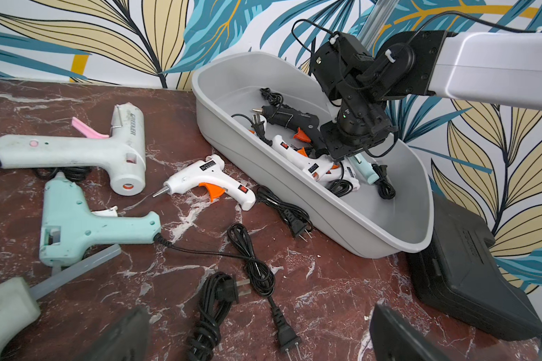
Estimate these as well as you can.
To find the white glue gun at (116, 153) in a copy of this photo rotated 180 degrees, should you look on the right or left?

right

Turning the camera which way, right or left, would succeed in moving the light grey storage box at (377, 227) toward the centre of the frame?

right

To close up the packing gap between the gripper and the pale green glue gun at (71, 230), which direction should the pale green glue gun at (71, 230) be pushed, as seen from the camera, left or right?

right

